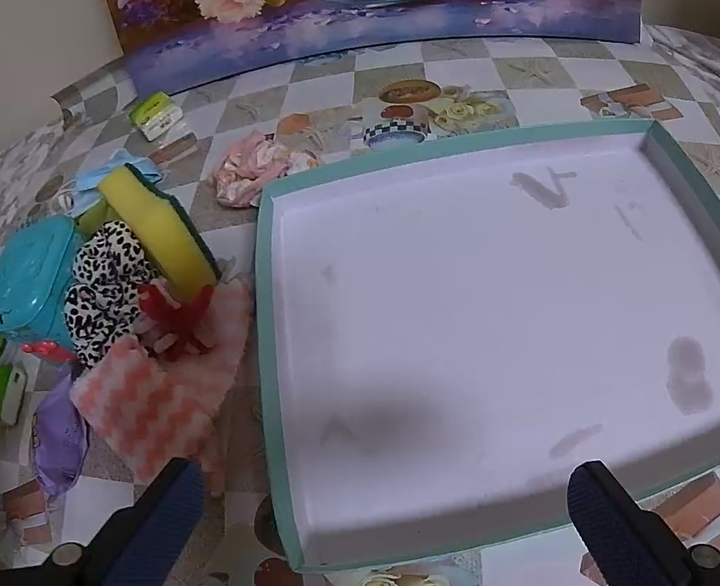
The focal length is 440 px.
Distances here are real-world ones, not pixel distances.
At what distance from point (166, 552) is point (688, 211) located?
33.4 cm

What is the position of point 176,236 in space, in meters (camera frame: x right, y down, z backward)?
(-0.103, -0.033, -0.230)

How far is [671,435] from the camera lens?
0.174 meters

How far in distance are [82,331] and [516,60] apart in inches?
16.51

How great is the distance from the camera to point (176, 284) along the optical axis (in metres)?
0.245

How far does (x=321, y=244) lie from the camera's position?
277mm

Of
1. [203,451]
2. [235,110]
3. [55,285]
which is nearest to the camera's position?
[203,451]

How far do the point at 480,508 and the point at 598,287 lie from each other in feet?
0.458

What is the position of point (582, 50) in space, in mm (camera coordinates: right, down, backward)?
(220, -253, -354)

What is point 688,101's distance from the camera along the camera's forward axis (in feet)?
0.980

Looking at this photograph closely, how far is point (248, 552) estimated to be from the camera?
0.191m

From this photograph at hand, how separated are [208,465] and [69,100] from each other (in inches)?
23.32

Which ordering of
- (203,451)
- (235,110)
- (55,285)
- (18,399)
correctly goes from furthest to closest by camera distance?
(235,110), (18,399), (55,285), (203,451)

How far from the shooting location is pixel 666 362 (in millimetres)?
194

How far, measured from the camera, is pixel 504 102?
0.324 m

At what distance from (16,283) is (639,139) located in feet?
1.448

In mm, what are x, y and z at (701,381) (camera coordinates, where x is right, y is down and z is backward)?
(188, 44, -183)

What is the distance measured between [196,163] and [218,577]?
32.8 cm

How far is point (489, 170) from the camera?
11.19 inches

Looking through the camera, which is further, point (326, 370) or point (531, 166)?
point (531, 166)

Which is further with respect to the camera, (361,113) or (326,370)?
(361,113)

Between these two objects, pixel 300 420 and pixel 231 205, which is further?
pixel 231 205

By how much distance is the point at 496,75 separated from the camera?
347mm
